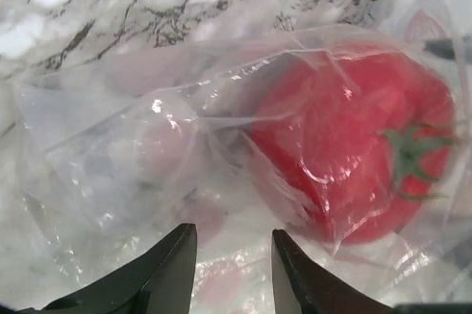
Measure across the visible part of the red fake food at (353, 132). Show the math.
True size ≈ 7.1 cm
Edges: (310, 233), (389, 49)
Size in pixels = √((389 - 310)² + (233 - 49)²) = 200 px
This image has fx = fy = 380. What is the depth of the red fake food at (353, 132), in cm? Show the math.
Depth = focal length × true size / size in pixels = 380 × 7.1 / 200 = 13.5 cm
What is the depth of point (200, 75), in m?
0.15
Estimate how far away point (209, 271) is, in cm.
19.1
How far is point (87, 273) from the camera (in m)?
0.15
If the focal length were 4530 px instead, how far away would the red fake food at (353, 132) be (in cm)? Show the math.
Depth = focal length × true size / size in pixels = 4530 × 7.1 / 200 = 160.8 cm
